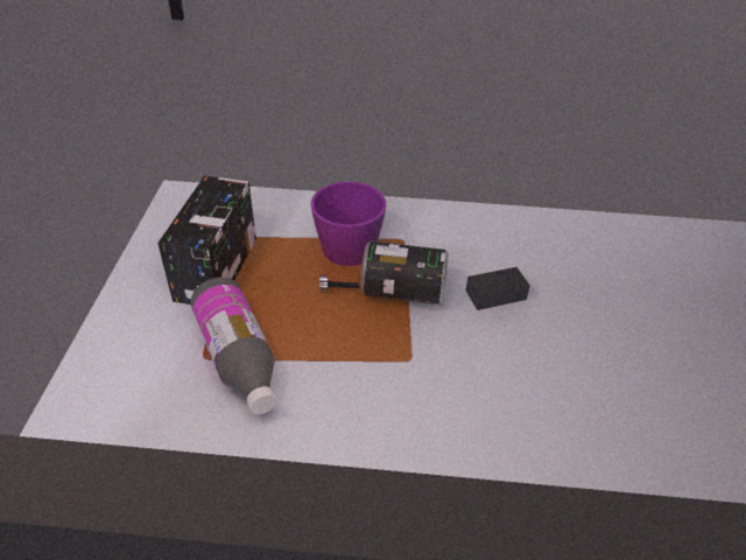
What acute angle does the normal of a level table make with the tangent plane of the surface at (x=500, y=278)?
90°.
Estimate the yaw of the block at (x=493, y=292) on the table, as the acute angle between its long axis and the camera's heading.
71°.
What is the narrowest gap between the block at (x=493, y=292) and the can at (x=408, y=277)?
0.03 m.
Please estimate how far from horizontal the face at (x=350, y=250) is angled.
79°.
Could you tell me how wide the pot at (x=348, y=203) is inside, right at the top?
0.10 m.
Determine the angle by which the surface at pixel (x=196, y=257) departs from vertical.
0°.
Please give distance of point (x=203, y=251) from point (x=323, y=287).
0.17 m.
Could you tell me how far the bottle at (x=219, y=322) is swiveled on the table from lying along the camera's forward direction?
27°.
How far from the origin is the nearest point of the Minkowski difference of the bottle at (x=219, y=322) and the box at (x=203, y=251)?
0.01 m.
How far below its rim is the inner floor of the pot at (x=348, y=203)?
0.08 m.
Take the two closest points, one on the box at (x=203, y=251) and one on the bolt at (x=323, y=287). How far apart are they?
0.12 m.
